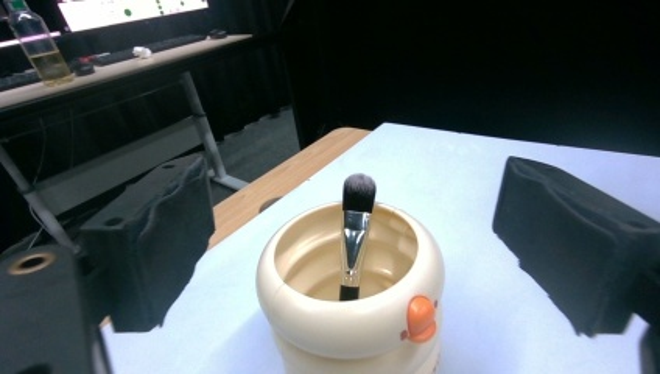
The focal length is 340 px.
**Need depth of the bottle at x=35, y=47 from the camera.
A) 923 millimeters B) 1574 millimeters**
A

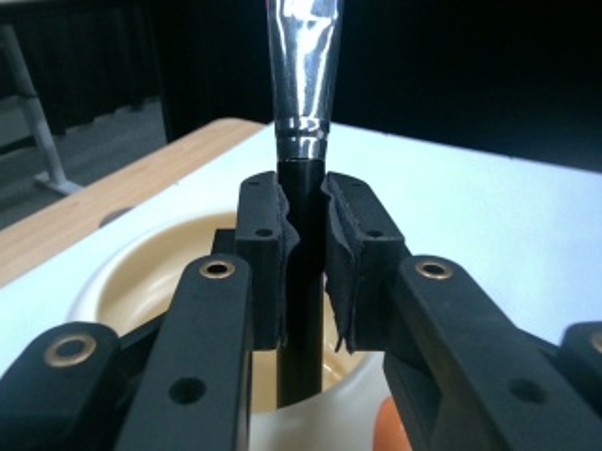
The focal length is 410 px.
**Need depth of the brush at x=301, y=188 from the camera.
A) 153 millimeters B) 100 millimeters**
B

